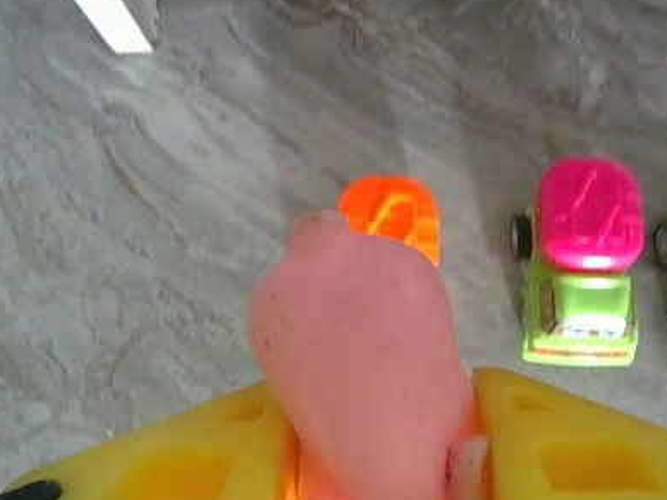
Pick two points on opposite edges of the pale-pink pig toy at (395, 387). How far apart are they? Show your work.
Physical span ≈ 2.2 cm
Opposite edges: (280, 400), (468, 379)
Span in the image = √((468 - 280)² + (400 - 379)²) = 189 px
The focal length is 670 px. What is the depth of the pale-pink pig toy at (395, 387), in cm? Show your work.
Depth = focal length × physical span / span in the image = 670 × 2.2 / 189 = 7.8 cm
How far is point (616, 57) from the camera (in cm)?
21.7
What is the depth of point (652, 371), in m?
0.19
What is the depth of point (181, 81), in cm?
21.2
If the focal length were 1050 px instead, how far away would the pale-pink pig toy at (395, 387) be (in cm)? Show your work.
Depth = focal length × physical span / span in the image = 1050 × 2.2 / 189 = 12.2 cm
